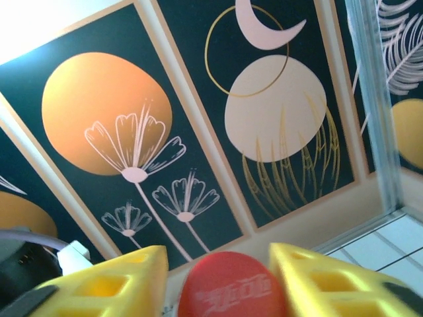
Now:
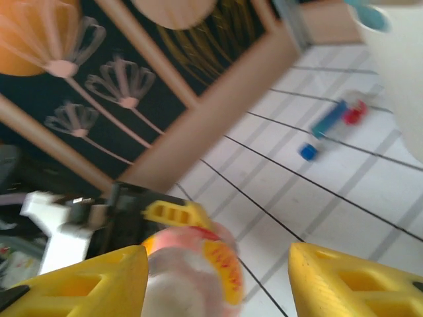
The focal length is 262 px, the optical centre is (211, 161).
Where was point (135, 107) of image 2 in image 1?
[189, 222]
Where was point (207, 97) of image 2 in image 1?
[267, 229]
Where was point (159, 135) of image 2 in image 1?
[205, 253]
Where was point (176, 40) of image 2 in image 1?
[254, 171]
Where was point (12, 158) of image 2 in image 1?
moved
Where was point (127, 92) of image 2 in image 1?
[188, 207]
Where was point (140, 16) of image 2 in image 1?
[227, 144]
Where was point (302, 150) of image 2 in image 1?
out of view
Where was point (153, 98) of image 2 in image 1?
[211, 218]
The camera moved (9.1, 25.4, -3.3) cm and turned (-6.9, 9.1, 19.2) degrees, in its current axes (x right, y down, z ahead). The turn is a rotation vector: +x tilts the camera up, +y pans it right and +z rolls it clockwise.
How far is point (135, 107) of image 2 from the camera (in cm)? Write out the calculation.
Match in image 1: (189, 222)
Lens distortion: small
With the camera's turn undone = (189, 222) rotated by (6.9, -9.1, -19.2) degrees = (164, 202)
Shift in y = 202 − 107 = 95 px
Pixels from centre = 202 − 161 = 41 px
Depth = (focal length × move down − pixels from centre × move ahead) / shift = (262 × 25.4 − 41 × (-3.3)) / 95 = (6654.8 − (-135.3)) / 95 = 6790.1 / 95 = 71.5 cm
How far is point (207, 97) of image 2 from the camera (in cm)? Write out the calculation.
Match in image 1: (267, 229)
Lens distortion: small
With the camera's turn undone = (267, 229) rotated by (6.9, -9.1, -19.2) degrees = (238, 181)
Shift in y = 181 − 97 = 84 px
Pixels from centre = 181 − 161 = 20 px
Depth = (focal length × move down − pixels from centre × move ahead) / shift = (262 × 25.4 − 20 × (-3.3)) / 84 = (6654.8 − (-66)) / 84 = 6720.8 / 84 = 80.0 cm
